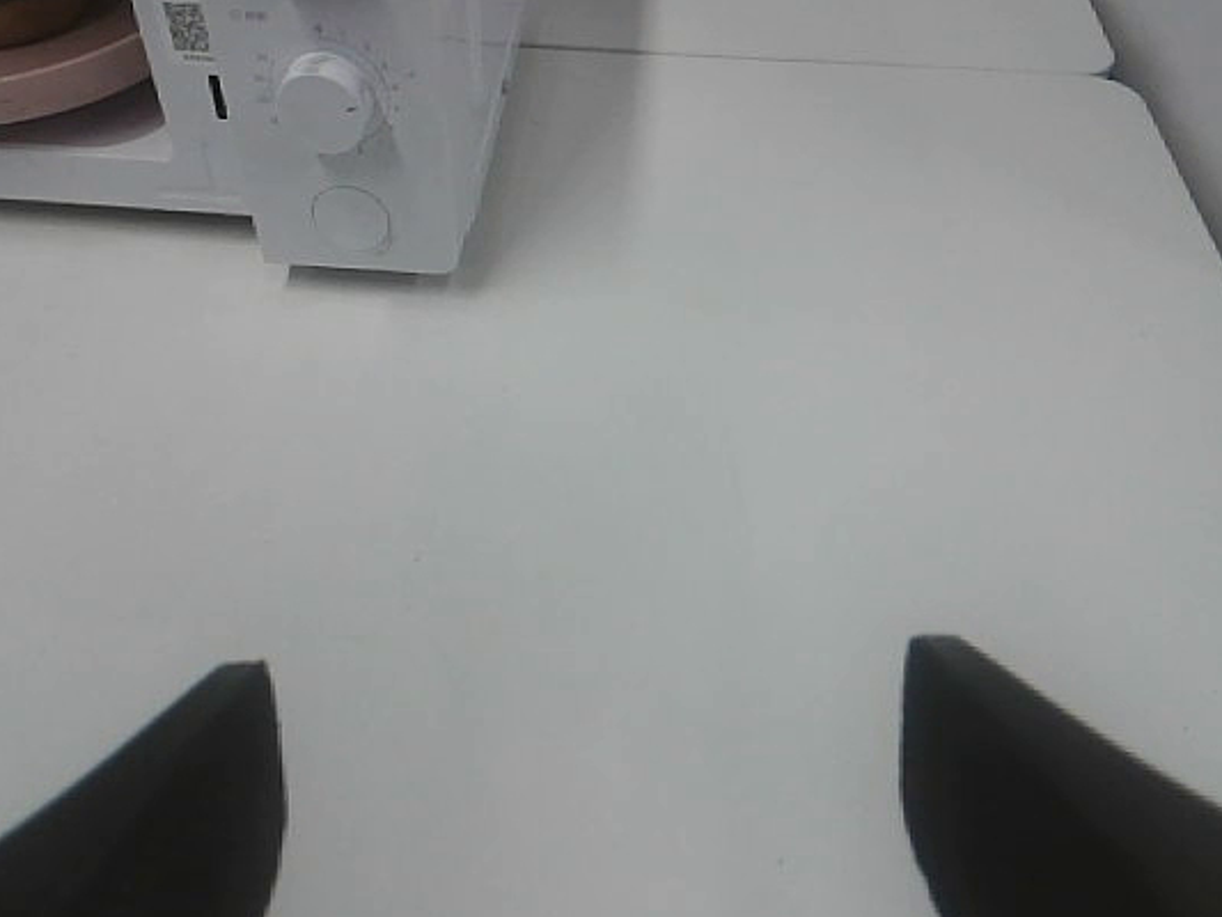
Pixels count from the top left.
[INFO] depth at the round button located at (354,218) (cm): 51
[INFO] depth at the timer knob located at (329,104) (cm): 45
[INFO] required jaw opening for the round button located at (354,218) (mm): 33
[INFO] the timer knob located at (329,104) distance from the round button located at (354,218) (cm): 7
